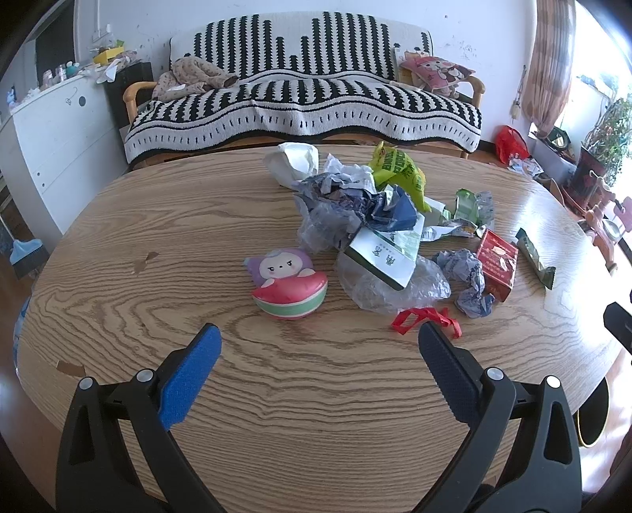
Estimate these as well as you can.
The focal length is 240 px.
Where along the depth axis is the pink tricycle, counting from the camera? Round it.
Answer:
No pink tricycle in view, so I can't say.
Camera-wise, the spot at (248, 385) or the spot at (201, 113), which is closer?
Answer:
the spot at (248, 385)
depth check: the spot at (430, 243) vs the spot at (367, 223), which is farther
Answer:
the spot at (430, 243)
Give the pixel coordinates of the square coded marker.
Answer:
I can't tell, because I don't see any square coded marker.
